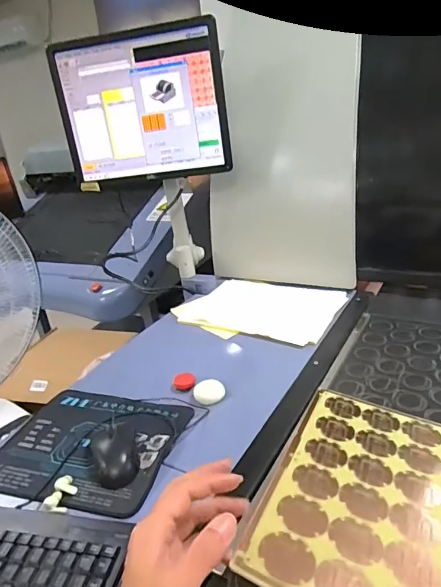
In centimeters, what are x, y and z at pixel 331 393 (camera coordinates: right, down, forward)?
(14.9, 13.4, 58.0)

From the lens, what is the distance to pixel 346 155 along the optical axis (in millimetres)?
946

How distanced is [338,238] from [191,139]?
1.304ft

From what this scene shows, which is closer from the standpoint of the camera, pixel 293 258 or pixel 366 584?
pixel 366 584

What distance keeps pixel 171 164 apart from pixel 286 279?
15.38 inches

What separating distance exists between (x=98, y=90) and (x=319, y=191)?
53.5 centimetres

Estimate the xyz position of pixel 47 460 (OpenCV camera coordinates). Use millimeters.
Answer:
(-243, 235, 604)

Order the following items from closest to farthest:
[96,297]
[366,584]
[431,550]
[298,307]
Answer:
[366,584] < [431,550] < [298,307] < [96,297]

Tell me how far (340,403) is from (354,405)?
0.68 inches

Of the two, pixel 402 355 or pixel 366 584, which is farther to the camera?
pixel 402 355

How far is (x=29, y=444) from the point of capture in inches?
24.89

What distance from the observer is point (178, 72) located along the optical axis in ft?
2.978

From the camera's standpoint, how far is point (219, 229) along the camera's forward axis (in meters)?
1.099

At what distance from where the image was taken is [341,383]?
2.215 feet

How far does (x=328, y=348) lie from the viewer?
0.777m

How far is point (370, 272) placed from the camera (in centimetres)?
97.9

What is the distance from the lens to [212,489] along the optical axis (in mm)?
332

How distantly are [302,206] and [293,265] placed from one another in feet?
0.478

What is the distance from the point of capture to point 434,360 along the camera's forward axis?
710mm

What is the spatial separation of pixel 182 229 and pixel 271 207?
23.3 cm

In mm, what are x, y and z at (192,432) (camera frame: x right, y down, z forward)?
(-40, 200, 620)

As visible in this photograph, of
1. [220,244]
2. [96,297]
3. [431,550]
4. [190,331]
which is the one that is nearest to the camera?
[431,550]

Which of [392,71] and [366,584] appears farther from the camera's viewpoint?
[392,71]
